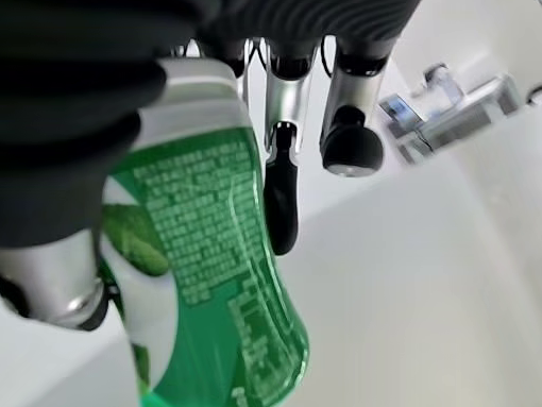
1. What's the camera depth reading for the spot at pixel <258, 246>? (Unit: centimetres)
9.6 cm.
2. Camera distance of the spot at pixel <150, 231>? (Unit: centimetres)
8.5 cm.
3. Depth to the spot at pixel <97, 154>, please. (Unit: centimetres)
5.8 cm.
